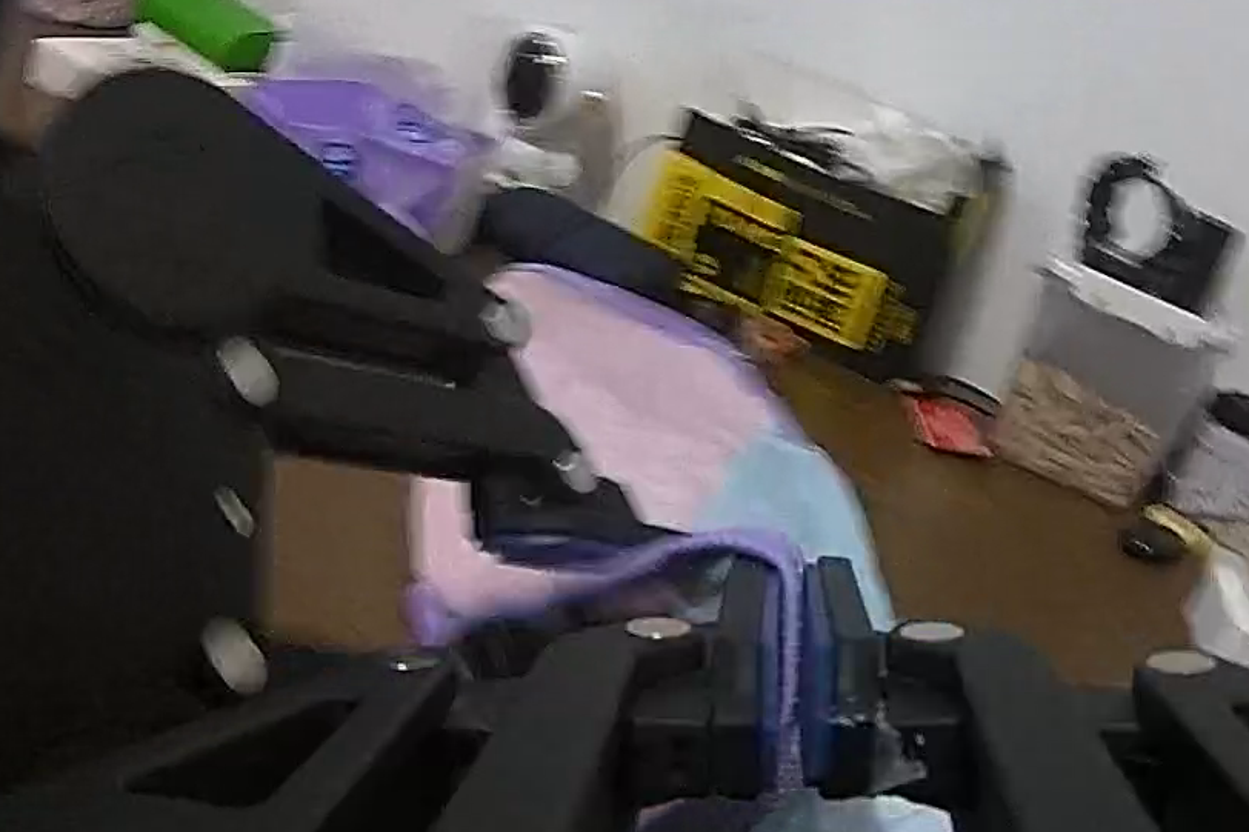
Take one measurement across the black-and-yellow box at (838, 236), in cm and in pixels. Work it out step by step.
Physical size ≈ 18.6 cm
Opposite edges: (658, 175), (954, 276)
Apparent size = sqrt((954 - 658)^2 + (276 - 175)^2) = 313 px
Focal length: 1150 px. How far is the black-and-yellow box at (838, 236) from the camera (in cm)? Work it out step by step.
Depth = focal length * physical size / apparent size = 1150 * 18.6 / 313 = 68.3 cm
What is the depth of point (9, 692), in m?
0.10
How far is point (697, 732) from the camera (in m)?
0.10
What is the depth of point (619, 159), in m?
0.77
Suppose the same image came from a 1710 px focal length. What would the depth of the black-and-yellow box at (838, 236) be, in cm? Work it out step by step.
Depth = focal length * physical size / apparent size = 1710 * 18.6 / 313 = 101.6 cm
